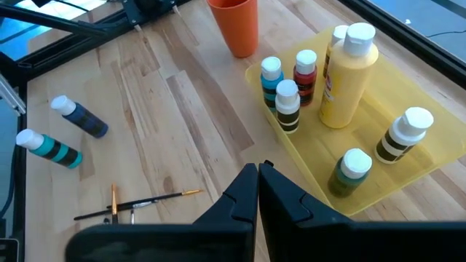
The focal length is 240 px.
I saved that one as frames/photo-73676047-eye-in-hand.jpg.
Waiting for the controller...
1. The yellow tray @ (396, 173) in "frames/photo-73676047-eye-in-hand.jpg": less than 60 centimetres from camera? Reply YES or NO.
YES
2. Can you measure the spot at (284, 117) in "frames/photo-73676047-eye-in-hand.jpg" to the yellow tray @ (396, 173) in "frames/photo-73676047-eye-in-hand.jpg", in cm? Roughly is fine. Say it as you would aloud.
Seventeen centimetres
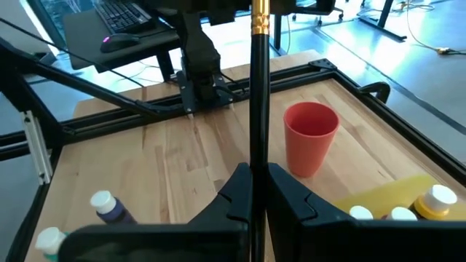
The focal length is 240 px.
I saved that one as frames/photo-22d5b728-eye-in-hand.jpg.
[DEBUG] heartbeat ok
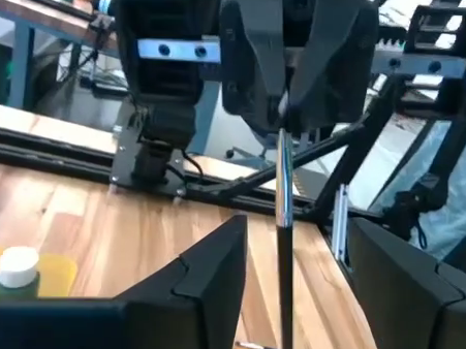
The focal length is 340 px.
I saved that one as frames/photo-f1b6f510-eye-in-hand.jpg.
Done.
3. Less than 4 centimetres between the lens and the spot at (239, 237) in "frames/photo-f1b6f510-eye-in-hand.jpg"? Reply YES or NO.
NO
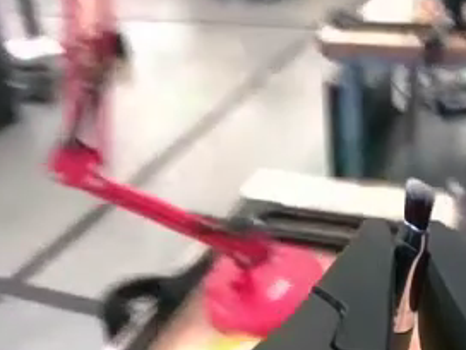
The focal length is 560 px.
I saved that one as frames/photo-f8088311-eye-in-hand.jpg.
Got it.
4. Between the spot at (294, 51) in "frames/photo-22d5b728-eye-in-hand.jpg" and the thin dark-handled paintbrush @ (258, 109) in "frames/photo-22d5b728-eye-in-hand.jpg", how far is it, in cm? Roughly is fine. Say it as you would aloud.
Two hundred eighty-six centimetres
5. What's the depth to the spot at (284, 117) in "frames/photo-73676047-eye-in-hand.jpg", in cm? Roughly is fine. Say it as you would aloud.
Thirty-three centimetres
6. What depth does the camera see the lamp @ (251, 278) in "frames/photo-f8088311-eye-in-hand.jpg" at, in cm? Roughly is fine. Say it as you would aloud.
Sixty-six centimetres
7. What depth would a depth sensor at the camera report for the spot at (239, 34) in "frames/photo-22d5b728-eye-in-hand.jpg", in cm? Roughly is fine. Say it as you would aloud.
Three hundred two centimetres
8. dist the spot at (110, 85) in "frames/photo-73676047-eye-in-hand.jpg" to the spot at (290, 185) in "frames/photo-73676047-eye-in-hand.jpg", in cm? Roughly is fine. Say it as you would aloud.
Fifty-four centimetres
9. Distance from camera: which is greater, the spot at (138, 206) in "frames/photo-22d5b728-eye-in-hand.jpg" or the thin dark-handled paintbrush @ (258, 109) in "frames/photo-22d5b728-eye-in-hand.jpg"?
The spot at (138, 206) in "frames/photo-22d5b728-eye-in-hand.jpg"
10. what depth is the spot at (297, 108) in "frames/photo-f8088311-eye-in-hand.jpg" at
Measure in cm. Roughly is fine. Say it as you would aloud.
Three hundred thirty-one centimetres
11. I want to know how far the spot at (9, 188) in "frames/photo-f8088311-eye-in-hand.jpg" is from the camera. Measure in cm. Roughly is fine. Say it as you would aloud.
Two hundred ninety-two centimetres
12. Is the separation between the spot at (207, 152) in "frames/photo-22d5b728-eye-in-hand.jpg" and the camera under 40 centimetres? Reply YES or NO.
NO
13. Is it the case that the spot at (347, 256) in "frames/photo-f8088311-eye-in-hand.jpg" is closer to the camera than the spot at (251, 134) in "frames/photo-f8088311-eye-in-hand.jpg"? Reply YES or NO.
YES
